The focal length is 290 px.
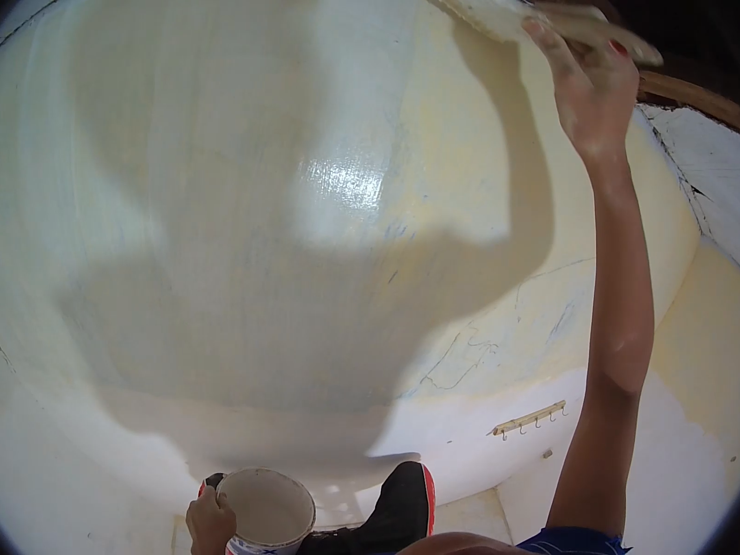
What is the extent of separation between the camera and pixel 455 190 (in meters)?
0.311

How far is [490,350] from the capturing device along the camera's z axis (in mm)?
499

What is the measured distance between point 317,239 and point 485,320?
308 mm

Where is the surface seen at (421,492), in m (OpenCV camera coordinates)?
(0.139, 0.558, 0.574)

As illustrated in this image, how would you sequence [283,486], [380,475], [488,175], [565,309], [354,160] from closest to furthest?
[354,160] → [488,175] → [283,486] → [565,309] → [380,475]

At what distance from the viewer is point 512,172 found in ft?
1.025

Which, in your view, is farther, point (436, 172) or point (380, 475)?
point (380, 475)

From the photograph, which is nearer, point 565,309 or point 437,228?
point 437,228

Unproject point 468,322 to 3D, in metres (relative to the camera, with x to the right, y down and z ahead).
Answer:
(0.158, 0.072, 0.436)

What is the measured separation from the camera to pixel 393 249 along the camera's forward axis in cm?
33.5

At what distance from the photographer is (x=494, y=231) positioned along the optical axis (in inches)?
13.84

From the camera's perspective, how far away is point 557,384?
740 mm

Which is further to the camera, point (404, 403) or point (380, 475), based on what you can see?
point (380, 475)

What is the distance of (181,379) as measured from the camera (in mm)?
379

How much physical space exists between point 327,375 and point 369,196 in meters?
0.297

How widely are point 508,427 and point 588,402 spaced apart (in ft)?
2.313

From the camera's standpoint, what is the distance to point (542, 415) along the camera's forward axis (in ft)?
2.795

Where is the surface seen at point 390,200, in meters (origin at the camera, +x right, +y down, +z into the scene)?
(0.023, -0.084, 0.301)

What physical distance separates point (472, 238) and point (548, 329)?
346 millimetres

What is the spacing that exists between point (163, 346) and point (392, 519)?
0.590 metres

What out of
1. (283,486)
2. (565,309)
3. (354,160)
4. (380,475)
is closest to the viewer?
(354,160)

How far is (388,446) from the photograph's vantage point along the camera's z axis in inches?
26.95

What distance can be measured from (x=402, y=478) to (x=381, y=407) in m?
0.333
